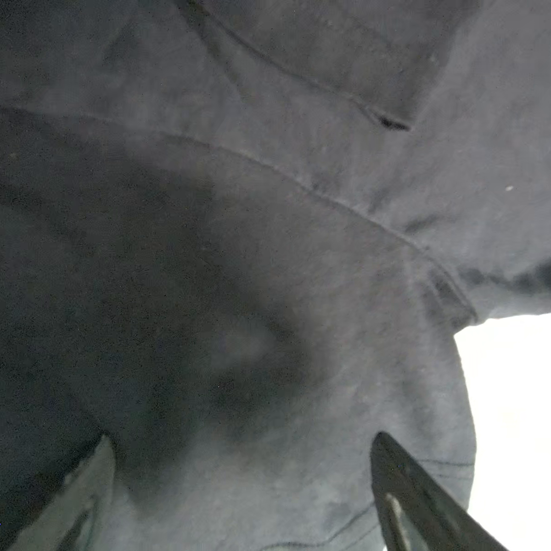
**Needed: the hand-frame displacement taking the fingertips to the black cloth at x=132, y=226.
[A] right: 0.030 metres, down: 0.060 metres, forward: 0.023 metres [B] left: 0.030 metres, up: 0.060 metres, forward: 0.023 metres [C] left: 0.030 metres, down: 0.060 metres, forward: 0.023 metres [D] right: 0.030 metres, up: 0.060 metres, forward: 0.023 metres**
B

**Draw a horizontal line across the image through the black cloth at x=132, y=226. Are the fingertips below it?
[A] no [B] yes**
B

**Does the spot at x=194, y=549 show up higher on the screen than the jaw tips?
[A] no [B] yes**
A

